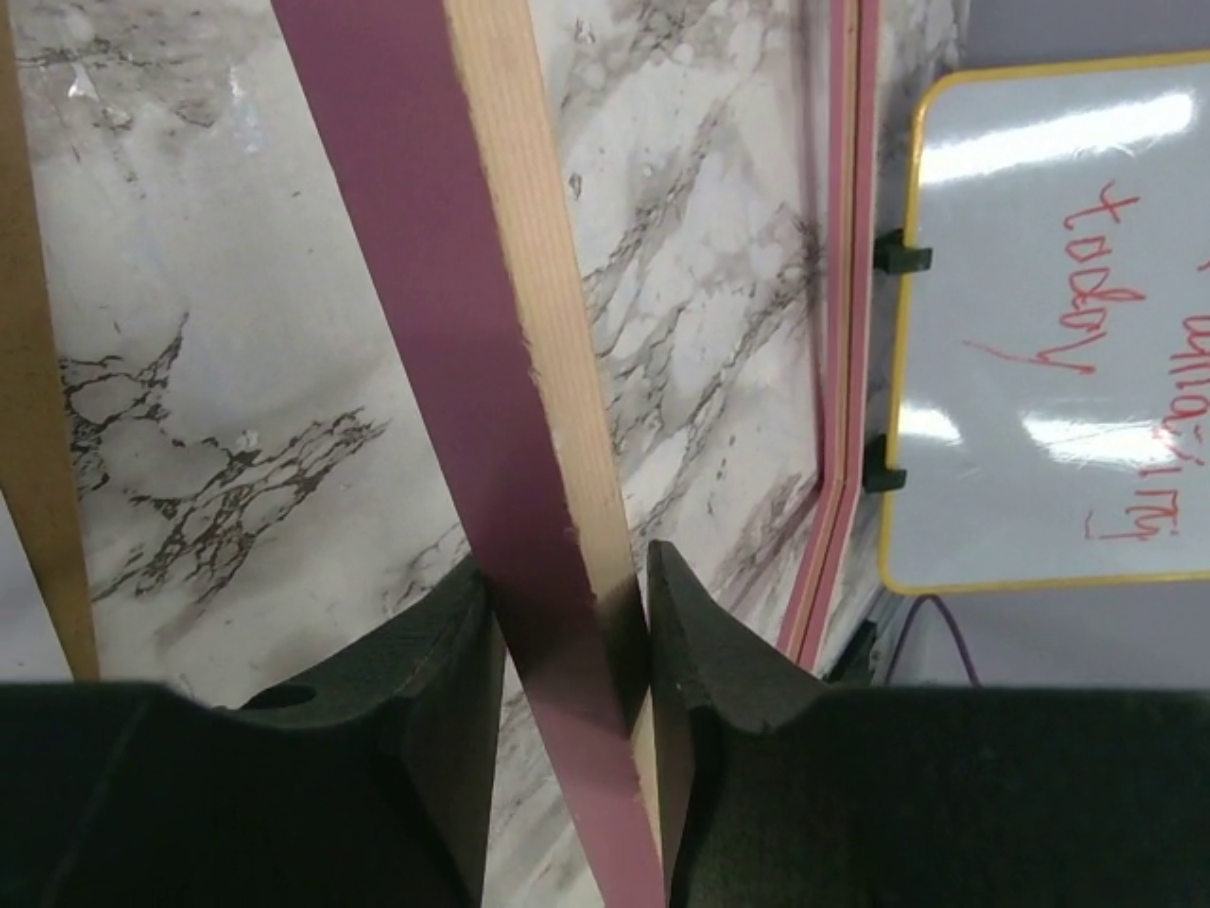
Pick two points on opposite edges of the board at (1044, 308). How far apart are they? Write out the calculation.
Real size: about 35.4 cm
Opposite edges: (1044, 67), (1044, 585)
Size in pixels = 585 - 67 = 518 px
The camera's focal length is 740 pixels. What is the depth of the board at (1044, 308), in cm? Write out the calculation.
Distance = focal length * real size / size in pixels = 740 * 35.4 / 518 = 50.6 cm
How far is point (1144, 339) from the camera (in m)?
0.475
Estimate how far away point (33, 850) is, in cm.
2.9
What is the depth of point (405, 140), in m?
0.081
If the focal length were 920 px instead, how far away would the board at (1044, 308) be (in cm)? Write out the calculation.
Distance = focal length * real size / size in pixels = 920 * 35.4 / 518 = 62.9 cm
